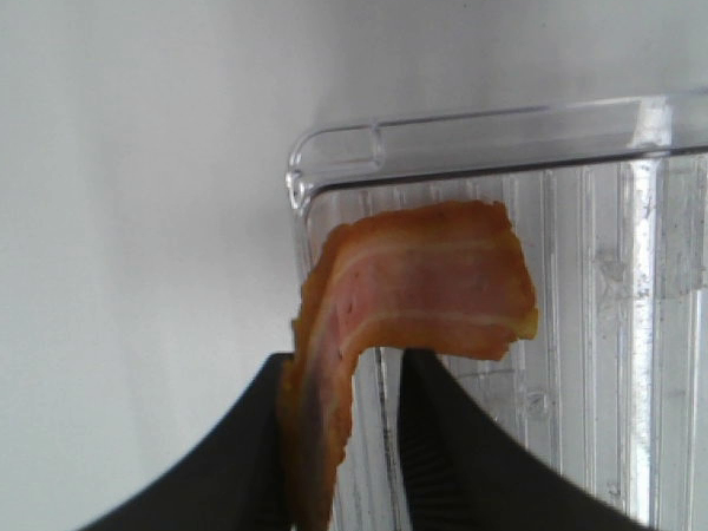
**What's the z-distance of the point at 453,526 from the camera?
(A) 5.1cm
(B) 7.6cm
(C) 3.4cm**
(B)

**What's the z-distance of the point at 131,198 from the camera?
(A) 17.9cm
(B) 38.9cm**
(A)

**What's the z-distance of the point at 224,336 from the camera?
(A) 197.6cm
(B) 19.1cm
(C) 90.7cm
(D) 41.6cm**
(B)

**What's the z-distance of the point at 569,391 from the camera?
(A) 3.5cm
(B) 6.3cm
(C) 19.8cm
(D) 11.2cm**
(C)

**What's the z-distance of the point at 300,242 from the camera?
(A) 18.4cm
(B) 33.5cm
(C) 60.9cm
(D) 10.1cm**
(A)

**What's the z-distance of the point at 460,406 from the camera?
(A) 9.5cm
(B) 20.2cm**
(A)

